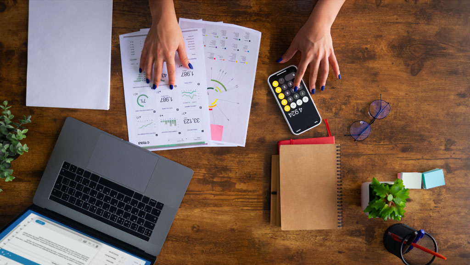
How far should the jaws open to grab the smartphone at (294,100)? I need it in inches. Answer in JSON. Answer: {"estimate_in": 3.3}
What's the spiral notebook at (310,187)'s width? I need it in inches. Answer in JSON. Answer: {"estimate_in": 5.9}
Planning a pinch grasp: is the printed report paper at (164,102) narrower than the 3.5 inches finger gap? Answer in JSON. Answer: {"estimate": false}
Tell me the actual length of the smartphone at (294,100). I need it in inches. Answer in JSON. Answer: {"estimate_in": 6.5}
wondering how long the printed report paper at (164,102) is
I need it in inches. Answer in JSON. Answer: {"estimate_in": 11.9}
